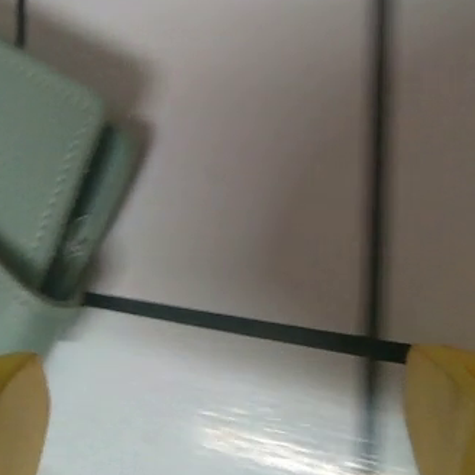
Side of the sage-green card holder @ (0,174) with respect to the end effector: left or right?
Left.
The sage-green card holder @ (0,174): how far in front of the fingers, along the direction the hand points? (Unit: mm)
56 millimeters.
